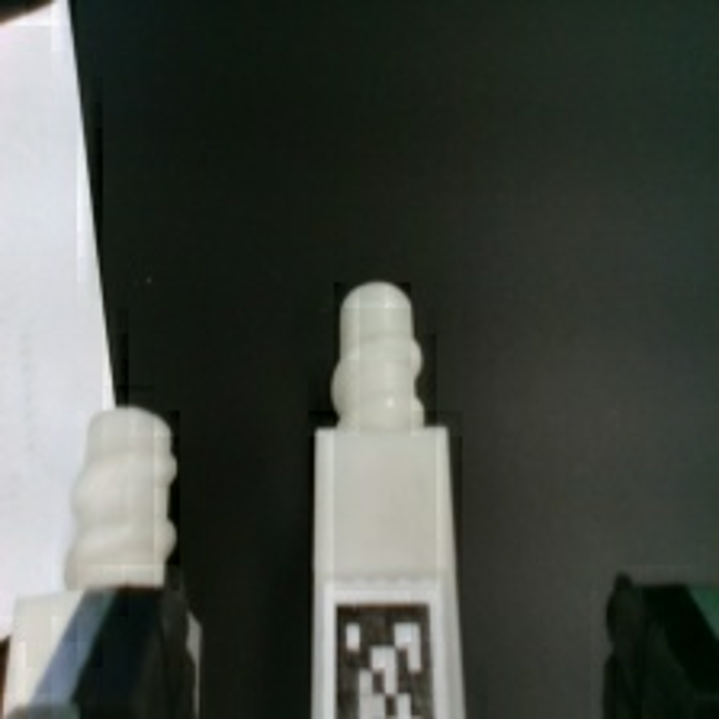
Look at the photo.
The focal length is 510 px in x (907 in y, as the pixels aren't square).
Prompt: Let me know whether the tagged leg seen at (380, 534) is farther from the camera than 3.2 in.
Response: yes

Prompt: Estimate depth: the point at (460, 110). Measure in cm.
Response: 17.9 cm

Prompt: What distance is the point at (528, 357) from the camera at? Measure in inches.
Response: 6.1 in

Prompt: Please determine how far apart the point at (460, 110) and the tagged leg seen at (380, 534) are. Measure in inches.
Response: 4.1 in

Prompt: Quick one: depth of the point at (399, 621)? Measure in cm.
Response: 10.3 cm

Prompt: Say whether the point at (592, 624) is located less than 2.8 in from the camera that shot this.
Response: no

